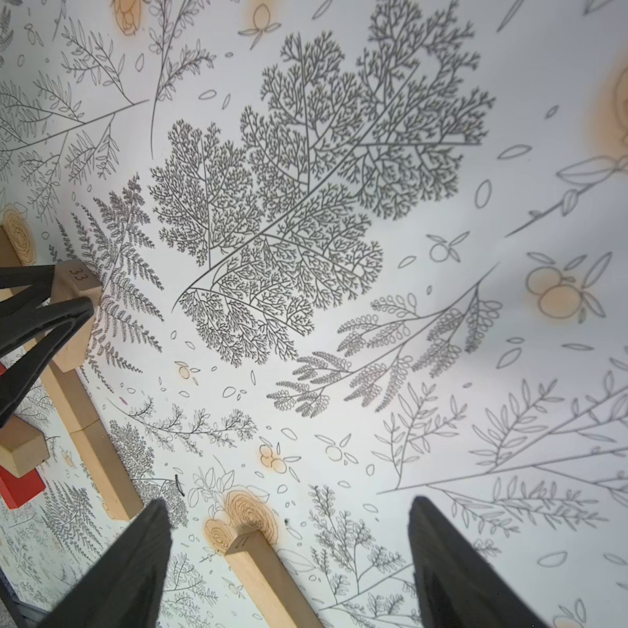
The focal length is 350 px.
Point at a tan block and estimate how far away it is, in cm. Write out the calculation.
Position in the image: (270, 587)
Edges: (252, 600), (289, 575)
Apparent span = sqrt((289 - 252)^2 + (600 - 575)^2) = 45 px
Actual span ≈ 2.7 cm
Distance = focal length * actual span / apparent span = 350 * 2.7 / 45 = 21.0 cm
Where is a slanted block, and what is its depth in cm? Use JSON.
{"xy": [75, 282], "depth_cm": 21.2}
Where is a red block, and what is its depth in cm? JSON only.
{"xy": [19, 489], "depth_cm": 36.5}
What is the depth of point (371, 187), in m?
0.123
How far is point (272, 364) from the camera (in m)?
0.170
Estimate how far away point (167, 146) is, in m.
0.161
